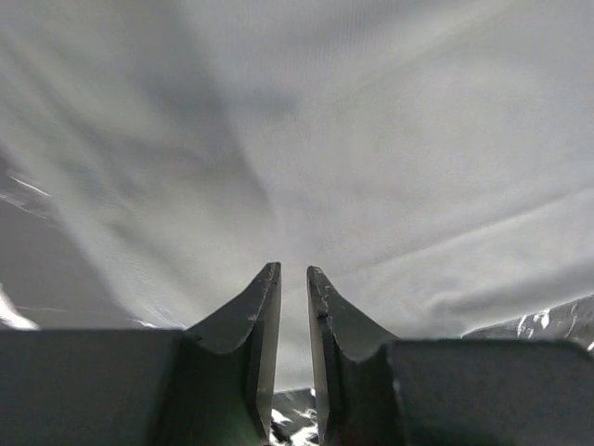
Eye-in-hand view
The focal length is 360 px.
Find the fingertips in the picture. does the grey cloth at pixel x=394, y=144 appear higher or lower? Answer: higher
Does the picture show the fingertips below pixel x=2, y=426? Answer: no
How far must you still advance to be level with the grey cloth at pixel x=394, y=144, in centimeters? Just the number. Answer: 6.4
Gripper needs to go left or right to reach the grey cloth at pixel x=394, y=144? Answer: right
